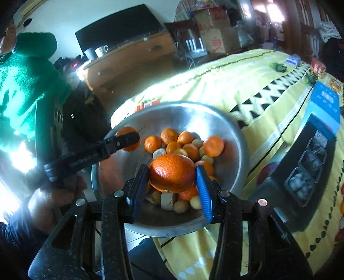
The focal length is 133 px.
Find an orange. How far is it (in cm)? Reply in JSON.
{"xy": [172, 172], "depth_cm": 10.7}
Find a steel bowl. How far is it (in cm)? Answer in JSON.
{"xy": [234, 137], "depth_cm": 21.4}
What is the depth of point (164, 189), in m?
0.111
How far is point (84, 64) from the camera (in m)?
0.810
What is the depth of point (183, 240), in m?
0.167
